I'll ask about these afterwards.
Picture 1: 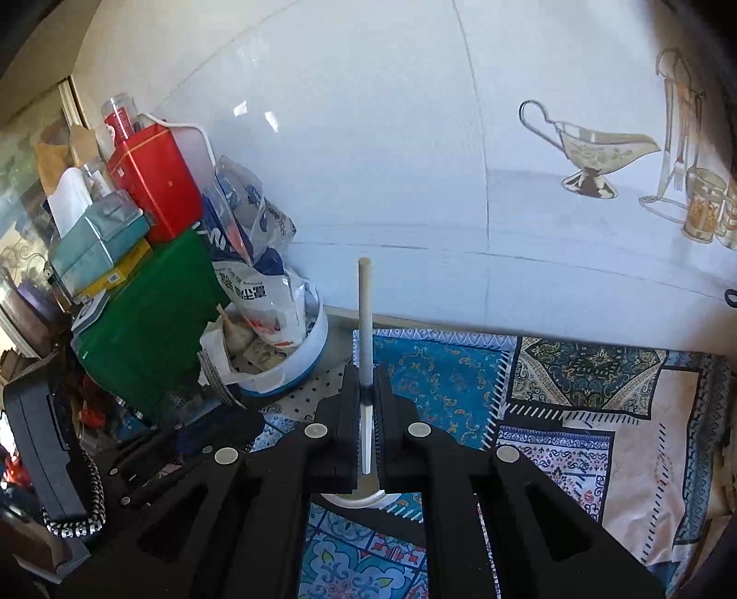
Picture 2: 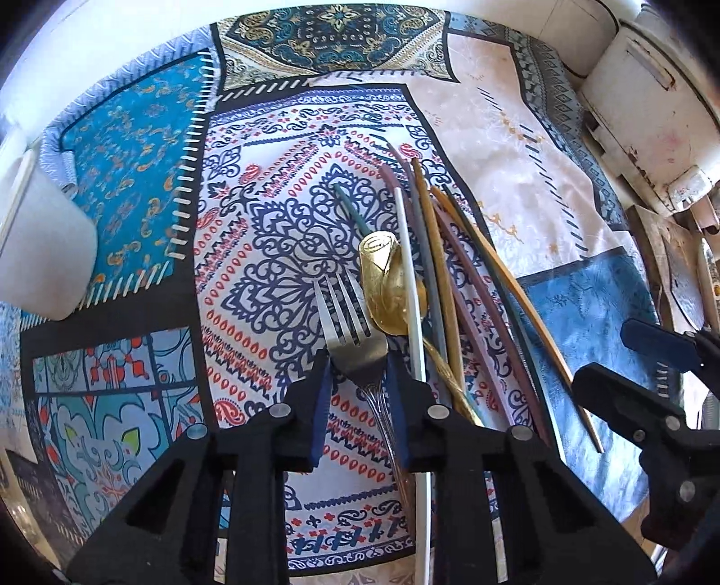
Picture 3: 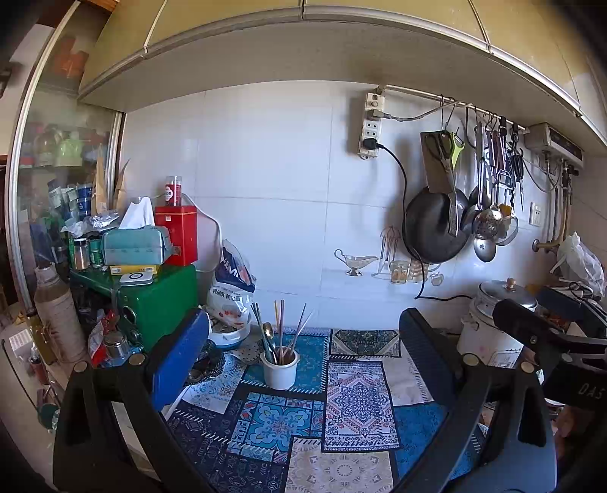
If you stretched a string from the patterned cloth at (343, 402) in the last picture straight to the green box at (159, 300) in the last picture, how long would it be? 54 cm
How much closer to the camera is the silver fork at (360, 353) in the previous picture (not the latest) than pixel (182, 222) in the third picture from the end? 26 cm
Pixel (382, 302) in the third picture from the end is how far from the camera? 40 cm
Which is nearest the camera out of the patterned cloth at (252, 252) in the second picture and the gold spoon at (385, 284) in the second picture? The gold spoon
